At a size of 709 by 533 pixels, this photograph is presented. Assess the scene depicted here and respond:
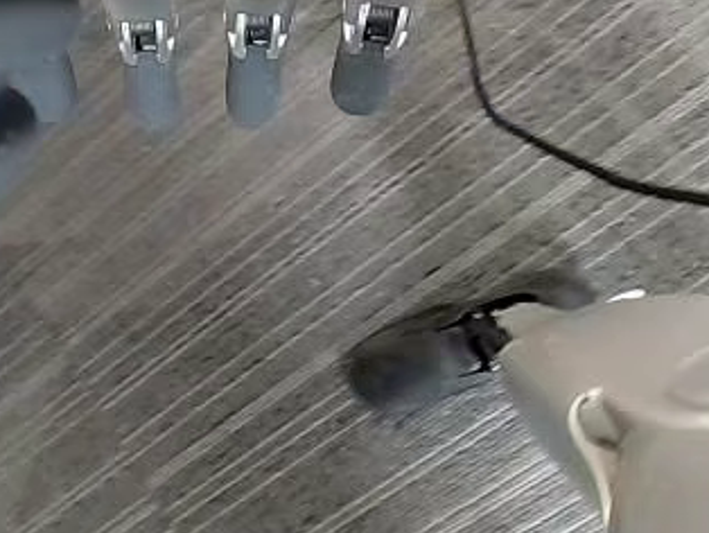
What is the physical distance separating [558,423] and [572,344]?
5.6 cm

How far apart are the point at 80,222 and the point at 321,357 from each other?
0.238 metres

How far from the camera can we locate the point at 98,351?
602 mm

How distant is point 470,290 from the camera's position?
1.904ft

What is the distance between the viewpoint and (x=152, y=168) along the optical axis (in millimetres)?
583

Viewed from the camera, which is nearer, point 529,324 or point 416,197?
point 529,324

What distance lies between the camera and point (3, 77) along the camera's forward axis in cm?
6.1

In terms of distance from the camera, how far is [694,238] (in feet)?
1.863

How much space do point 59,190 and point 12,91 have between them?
0.574 m

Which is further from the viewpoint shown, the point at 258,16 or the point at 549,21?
the point at 549,21

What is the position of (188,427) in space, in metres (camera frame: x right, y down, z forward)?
(-0.140, 0.138, 0.603)

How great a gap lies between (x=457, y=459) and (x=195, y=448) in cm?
20.9

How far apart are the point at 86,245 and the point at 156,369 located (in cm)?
12.4

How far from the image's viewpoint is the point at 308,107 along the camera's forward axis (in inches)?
22.53

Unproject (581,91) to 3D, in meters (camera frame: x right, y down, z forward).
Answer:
(0.159, -0.128, 0.560)

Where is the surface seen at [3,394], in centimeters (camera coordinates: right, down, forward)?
(-31.8, 12.0, 61.4)

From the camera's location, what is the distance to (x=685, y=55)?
55.4cm

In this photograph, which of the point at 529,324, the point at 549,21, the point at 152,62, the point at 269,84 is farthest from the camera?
the point at 549,21

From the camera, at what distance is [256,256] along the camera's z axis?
0.586 m

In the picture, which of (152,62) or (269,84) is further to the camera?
(269,84)

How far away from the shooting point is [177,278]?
0.591 metres

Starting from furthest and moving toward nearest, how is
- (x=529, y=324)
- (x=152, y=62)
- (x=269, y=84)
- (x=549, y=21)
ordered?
(x=549, y=21), (x=529, y=324), (x=269, y=84), (x=152, y=62)
